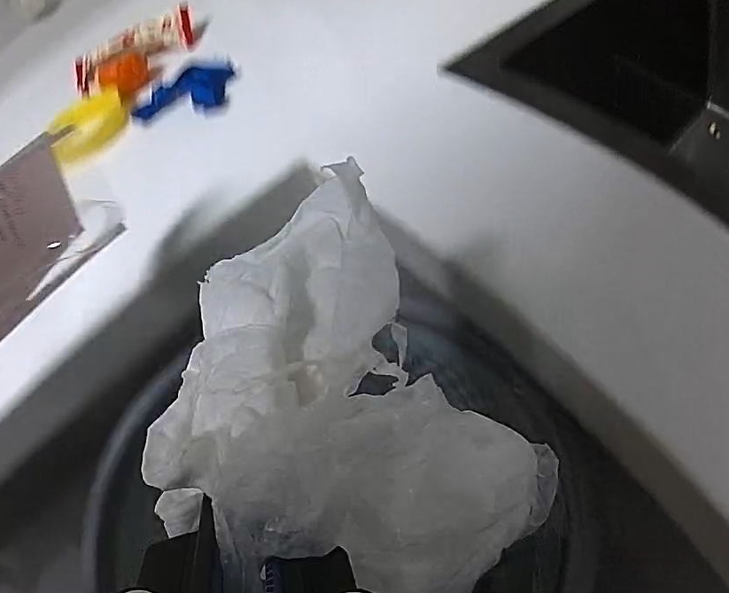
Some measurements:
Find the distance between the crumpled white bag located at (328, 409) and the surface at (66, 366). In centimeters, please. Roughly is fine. 19
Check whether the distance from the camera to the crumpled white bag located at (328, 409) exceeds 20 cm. No
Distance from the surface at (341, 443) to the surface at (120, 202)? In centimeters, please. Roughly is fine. 25
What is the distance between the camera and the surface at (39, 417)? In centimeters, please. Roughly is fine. 25
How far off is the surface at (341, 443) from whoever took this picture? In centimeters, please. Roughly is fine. 11
